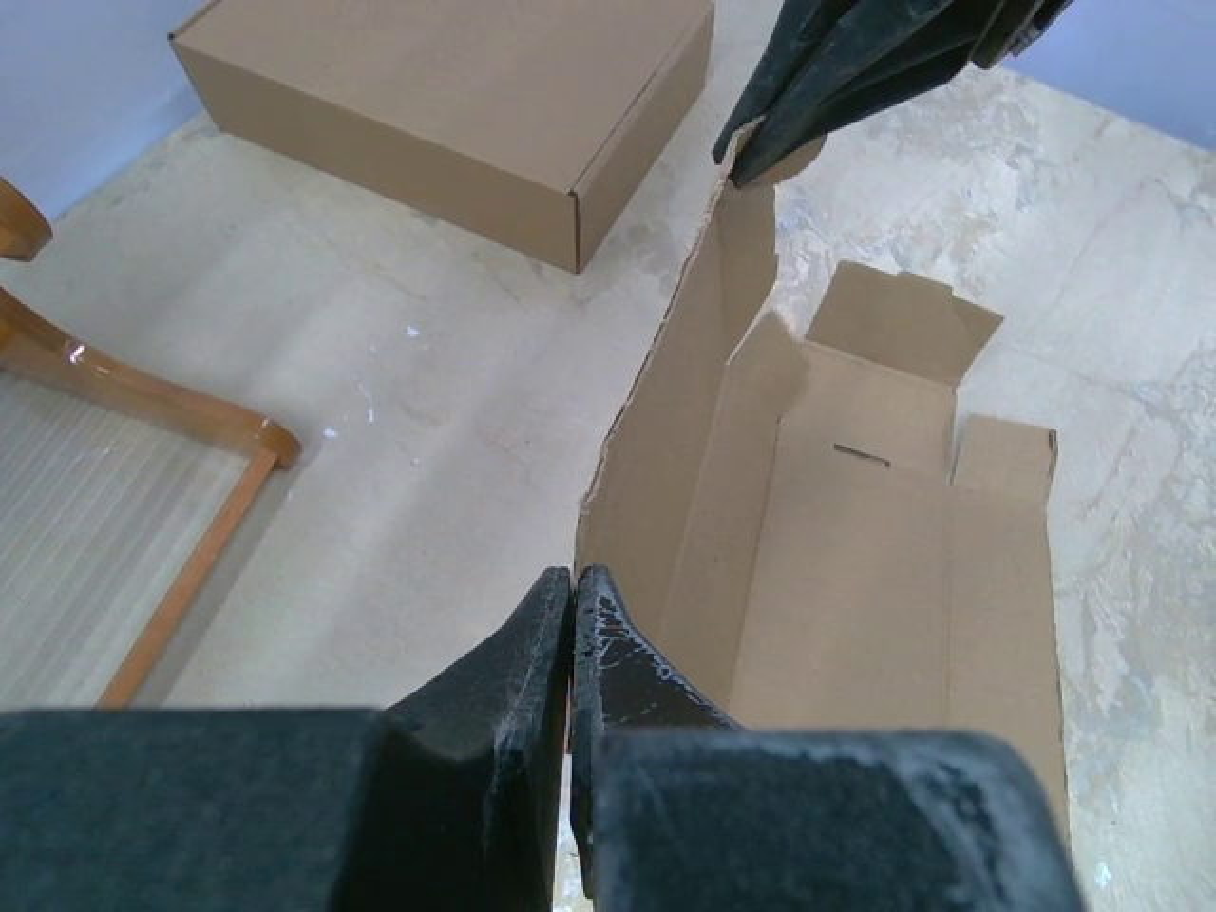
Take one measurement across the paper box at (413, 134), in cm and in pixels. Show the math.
True span ≈ 27.3 cm
Opposite edges: (234, 134), (669, 134)
Span in the image = 669 - 234 = 435 px
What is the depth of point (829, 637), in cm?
32.5
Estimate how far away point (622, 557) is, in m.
0.178
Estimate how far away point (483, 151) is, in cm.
38.2
